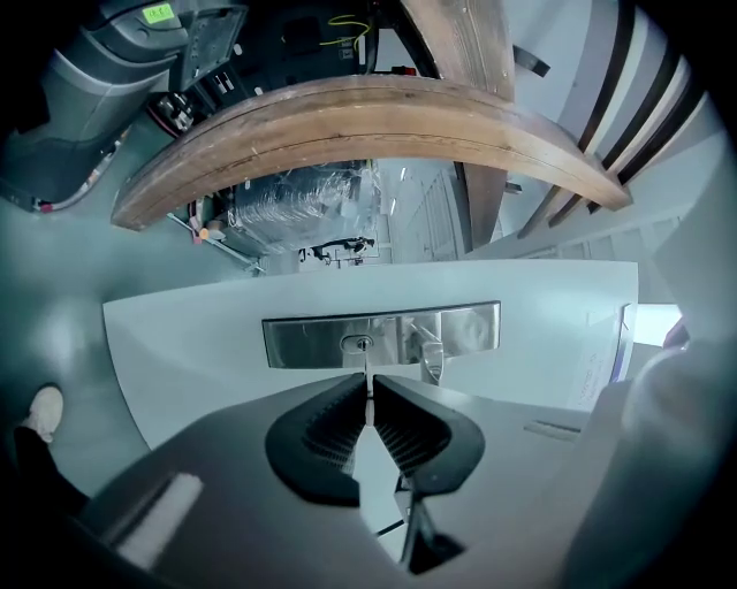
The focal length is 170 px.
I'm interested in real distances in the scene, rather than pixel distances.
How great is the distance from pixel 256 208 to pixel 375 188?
1.974 ft

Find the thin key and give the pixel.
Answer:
(367,367)

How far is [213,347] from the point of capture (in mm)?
213

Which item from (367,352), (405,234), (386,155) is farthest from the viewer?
(405,234)

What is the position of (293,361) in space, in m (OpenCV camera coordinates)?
(-0.099, 0.093, 0.211)

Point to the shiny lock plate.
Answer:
(462, 333)

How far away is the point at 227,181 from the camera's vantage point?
34.4 centimetres

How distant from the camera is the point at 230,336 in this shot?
0.699 ft

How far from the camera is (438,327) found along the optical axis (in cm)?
20.7

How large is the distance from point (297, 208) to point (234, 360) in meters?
0.77

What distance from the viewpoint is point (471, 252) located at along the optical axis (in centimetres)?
209.2

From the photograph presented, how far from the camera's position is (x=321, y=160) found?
357 millimetres

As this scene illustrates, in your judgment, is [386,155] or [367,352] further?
[386,155]

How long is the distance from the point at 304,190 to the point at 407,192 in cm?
328.1

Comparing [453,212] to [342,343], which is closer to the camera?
[342,343]

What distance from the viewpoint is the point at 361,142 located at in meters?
0.31

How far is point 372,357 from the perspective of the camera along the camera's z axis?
208mm

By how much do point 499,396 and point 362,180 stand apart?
2.803ft

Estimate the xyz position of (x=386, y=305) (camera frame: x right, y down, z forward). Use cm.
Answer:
(2.3, 1.6, 21.1)

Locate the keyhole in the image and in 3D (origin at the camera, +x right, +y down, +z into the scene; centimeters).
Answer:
(362, 342), at (-0.7, 6.1, 20.7)
